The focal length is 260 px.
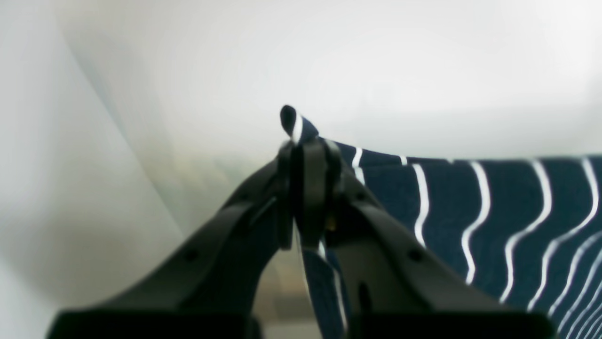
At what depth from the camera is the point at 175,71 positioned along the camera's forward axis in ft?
0.907

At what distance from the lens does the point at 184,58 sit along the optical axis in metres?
0.271

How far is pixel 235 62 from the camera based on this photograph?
274 mm

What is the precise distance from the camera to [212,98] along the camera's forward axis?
0.286m

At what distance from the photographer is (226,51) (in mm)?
269

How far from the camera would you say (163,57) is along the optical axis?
0.889ft

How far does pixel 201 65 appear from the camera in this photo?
274 mm

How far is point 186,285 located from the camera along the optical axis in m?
0.054
